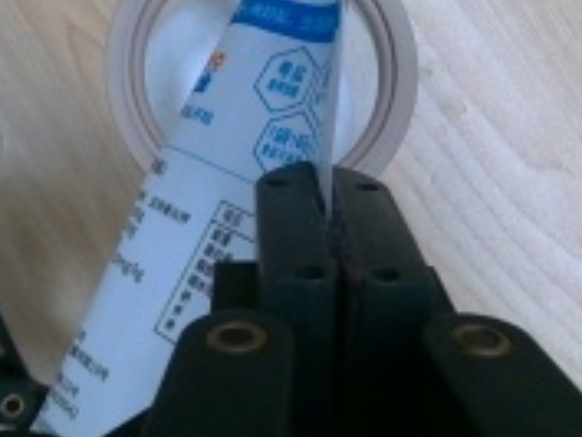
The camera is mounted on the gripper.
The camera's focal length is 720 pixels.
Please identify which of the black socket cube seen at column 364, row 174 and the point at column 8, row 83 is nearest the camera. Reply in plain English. No black socket cube in view, so I can't say.
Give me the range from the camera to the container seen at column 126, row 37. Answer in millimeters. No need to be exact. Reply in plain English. I'd say 175 mm.
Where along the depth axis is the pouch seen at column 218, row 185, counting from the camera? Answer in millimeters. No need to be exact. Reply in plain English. It's about 143 mm away.
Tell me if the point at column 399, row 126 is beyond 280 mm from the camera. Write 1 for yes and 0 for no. 0
